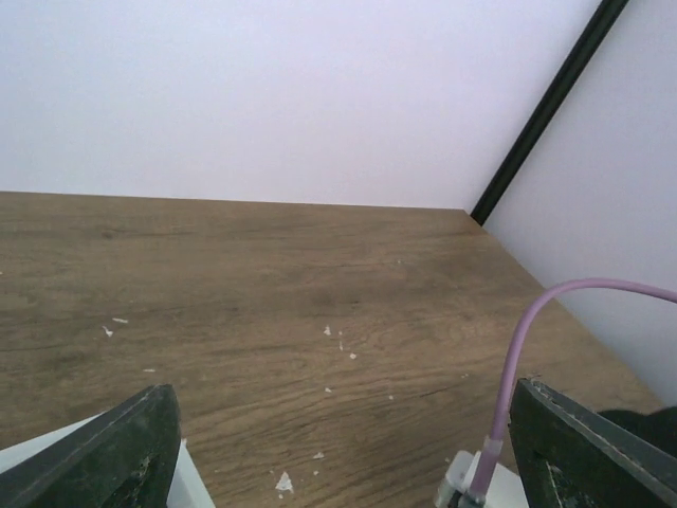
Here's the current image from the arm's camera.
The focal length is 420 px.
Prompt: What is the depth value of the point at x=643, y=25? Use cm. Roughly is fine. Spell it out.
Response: Seventy centimetres.

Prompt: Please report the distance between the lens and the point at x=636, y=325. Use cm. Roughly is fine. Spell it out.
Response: Seventy-one centimetres.

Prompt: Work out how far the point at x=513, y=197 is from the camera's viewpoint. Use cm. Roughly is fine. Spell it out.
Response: Ninety-two centimetres.

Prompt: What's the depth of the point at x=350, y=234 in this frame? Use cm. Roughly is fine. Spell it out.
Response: Seventy-two centimetres.

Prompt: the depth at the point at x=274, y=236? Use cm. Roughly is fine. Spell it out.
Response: Sixty-four centimetres.

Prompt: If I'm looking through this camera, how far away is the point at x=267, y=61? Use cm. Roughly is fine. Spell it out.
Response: Fifty-six centimetres.

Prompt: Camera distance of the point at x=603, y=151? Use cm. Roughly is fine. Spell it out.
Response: Seventy-six centimetres.

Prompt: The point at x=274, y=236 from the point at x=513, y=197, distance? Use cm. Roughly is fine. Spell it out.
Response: Fifty-seven centimetres.

